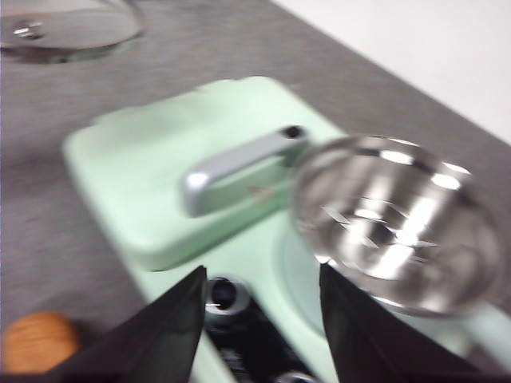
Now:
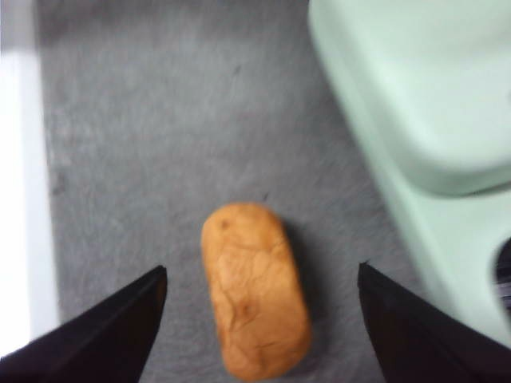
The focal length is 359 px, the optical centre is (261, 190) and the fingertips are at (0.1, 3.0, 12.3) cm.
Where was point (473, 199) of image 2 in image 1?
[176, 271]
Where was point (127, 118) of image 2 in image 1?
out of view
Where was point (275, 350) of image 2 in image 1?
out of view
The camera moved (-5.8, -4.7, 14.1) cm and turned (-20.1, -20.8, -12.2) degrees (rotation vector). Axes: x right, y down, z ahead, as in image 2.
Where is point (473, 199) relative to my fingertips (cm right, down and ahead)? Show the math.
In image 1: (176, 271)
Lens distortion: small
Without the rotation = (176, 271) rotated by (20.1, 20.8, 12.2) degrees = (307, 137)
Disparity in x = 307 − 473 = -166 px
Pixels from centre = 307 − 261 = 46 px
Depth = (focal length × move right − pixels from centre × move ahead) / disparity = (359 × (-5.8) − 46 × 14.1) / (-166) = (-2082.2 − 648.6) / (-166) = -2730.8 / (-166) = 16.5 cm
Right of the camera = (x − centre x) × depth / focal length = (473 − 261) × 16.5 / 359 = 9.7 cm
Down from the camera = (y − centre y) × depth / focal length = (199 − 190) × 16.5 / 359 = 0.4 cm
Offset = (right, down, depth) − fingertips = (9.7, 0.4, 16.5) − (0.1, 3.0, 12.3) = (9.6, -2.6, 4.2) cm
If I closed now, would that point be between the fingertips? no
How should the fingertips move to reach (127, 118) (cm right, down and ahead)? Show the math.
In image 1: out of view, so can't triangulate
Depth by eye ≈ 26.8 cm
Right of the camera = (x − centre x) × depth / focal length = (127 − 261) × 26.8 / 359 = -10.0 cm
Down from the camera = (y − centre y) × depth / focal length = (118 − 190) × 26.8 / 359 = -5.4 cm
Offset = (right, down, depth) − fingertips = (-10.0, -5.4, 26.8) − (0.1, 3.0, 12.3) = (-10.1, -8.4, 14.5) cm
If I closed now, would that point be between the fingertips? no
